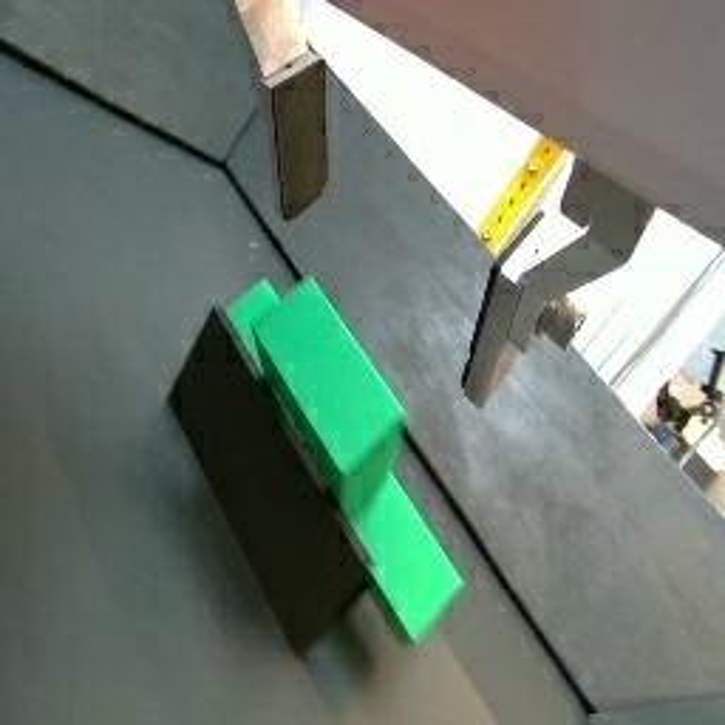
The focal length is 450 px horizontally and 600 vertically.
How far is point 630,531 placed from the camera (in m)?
0.396

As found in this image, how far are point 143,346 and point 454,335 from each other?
12.16 inches

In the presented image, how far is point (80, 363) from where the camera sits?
20.6cm

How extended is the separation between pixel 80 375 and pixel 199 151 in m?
0.346

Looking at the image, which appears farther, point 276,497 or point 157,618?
point 276,497

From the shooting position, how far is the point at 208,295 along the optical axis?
0.328 meters

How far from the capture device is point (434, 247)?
0.502 m

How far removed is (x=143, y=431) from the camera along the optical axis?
8.19 inches

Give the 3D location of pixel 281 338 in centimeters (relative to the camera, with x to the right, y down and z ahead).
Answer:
(-2.9, -0.8, 17.7)

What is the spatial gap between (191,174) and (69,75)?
0.117m

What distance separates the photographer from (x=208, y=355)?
218 mm

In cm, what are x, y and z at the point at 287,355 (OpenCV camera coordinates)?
(-2.6, -0.3, 17.4)

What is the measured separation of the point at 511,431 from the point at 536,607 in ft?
0.388

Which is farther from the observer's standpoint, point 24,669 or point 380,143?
point 380,143

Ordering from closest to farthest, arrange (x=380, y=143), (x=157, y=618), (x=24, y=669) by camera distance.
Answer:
(x=24, y=669) < (x=157, y=618) < (x=380, y=143)

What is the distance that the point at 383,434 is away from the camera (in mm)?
165

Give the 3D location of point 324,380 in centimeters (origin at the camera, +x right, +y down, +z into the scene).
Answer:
(-1.1, 0.4, 17.1)

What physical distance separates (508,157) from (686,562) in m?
0.390

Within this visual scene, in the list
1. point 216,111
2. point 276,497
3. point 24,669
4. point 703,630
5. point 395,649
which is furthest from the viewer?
point 216,111

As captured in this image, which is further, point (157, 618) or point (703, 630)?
point (703, 630)

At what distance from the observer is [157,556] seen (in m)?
0.174

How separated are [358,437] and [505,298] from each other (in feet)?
0.243

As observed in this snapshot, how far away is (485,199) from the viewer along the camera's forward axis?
59.3cm
